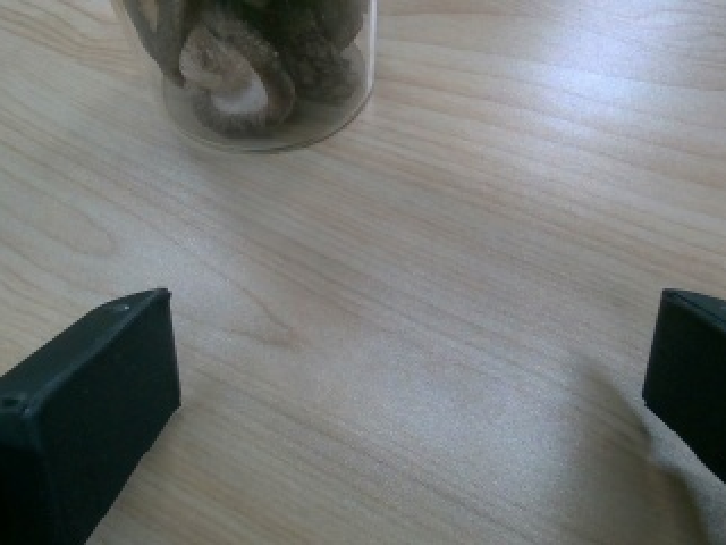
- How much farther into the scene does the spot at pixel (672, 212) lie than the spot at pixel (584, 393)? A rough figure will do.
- 23 mm.
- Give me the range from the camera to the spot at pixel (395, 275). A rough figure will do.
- 114 mm.
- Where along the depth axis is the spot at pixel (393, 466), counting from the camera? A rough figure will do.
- 93 mm.
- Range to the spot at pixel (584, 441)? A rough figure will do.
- 96 mm.
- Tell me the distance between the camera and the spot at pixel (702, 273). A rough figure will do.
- 115 mm.
